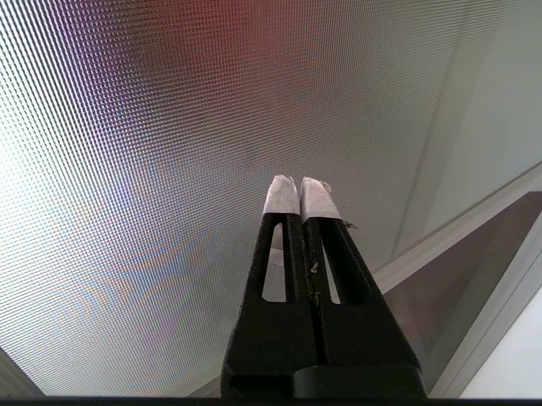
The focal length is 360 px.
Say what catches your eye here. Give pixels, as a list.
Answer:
- dotted glass pane (102, 168)

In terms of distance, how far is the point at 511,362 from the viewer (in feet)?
2.243

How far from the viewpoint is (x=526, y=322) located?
2.088ft

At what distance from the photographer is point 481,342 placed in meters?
0.722

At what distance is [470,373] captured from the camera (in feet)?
2.629

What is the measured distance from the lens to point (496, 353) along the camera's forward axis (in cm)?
72.3

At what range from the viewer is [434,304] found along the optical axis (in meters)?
0.623

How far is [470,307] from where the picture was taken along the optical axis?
0.651m
